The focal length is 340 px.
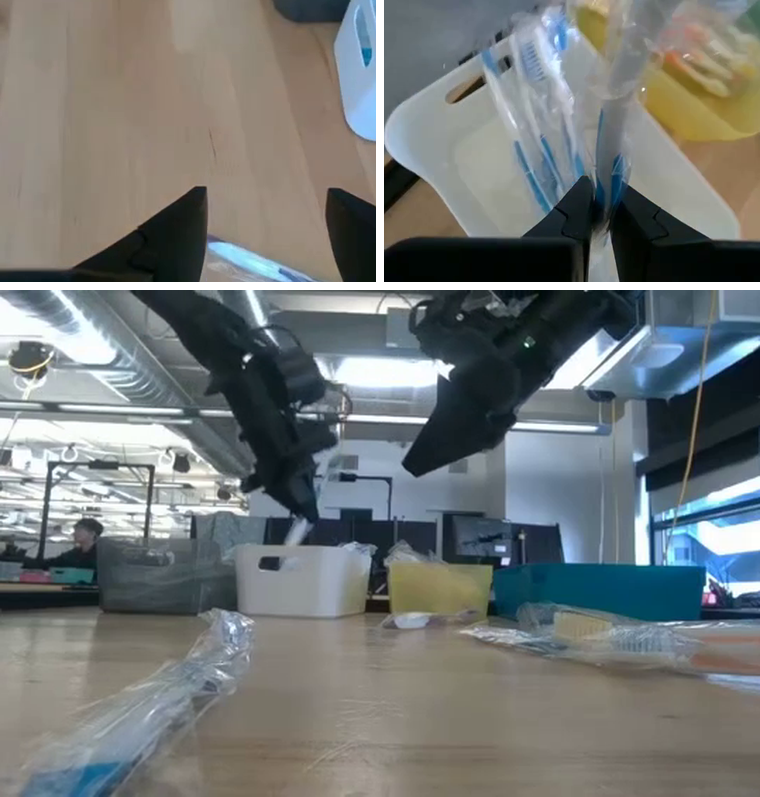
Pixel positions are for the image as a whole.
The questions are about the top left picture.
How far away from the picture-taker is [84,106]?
28.6 cm

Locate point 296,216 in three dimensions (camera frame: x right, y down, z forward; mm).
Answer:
(82, 57, 244)

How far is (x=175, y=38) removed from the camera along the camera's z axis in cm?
31.9

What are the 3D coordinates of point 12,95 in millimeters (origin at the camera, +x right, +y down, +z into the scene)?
(-136, -36, 289)

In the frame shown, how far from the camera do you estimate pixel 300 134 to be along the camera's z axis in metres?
0.275

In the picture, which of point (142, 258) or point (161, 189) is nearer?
point (142, 258)

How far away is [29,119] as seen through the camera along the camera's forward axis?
0.279m

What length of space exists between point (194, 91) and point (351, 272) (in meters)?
0.227

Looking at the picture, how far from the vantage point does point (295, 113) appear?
0.284 metres

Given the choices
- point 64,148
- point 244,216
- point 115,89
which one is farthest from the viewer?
point 115,89

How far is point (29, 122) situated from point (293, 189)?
0.692 feet

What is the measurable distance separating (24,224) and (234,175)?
149 millimetres

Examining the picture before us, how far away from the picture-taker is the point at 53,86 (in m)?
0.293

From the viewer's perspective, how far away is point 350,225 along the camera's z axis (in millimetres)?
82

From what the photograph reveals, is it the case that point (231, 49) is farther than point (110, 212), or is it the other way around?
point (231, 49)

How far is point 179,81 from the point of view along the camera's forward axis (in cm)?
29.7

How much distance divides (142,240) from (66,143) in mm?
216
